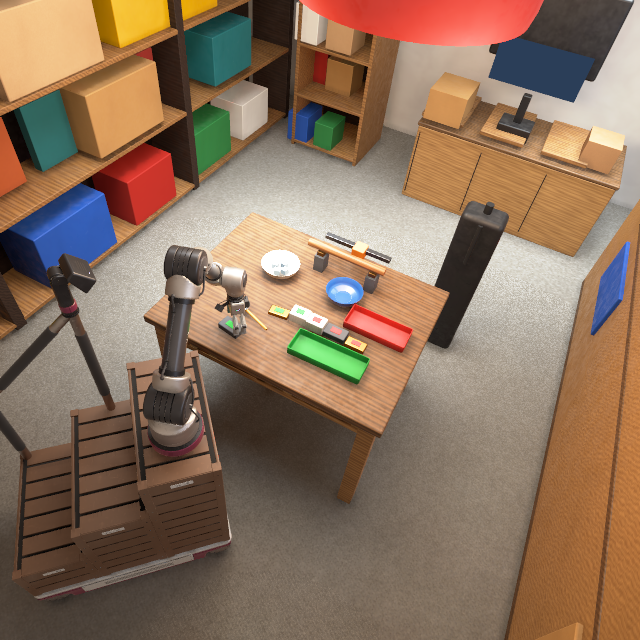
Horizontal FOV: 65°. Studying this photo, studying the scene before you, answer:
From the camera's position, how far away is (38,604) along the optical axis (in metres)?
2.050

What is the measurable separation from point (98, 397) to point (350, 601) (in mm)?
1640

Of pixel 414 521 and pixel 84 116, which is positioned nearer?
pixel 414 521

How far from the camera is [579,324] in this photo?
322.6 centimetres

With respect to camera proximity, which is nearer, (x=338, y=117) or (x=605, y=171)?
(x=605, y=171)

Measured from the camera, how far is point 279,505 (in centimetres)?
240.9

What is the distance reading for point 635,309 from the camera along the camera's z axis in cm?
233.6

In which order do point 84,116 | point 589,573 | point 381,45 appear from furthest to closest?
point 381,45
point 84,116
point 589,573

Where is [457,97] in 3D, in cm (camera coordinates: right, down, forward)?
(97.0, -156.9, 352.0)

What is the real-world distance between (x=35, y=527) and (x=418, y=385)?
2.008 metres

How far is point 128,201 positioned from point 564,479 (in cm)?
307.2

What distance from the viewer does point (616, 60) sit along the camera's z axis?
12.350ft

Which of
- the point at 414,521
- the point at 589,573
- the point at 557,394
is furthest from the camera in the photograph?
the point at 557,394

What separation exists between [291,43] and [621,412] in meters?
3.978

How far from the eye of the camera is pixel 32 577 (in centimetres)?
179.1

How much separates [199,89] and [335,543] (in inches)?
127.79

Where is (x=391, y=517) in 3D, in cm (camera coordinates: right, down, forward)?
(34.7, 95.9, 242.3)

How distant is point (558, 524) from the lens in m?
2.099

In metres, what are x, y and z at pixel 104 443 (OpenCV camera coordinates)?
(-0.808, 0.463, 1.872)

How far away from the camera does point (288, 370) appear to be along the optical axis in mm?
1983

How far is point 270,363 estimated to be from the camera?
1.997 metres

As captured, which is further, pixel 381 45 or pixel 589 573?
pixel 381 45

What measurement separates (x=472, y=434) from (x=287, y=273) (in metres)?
1.385
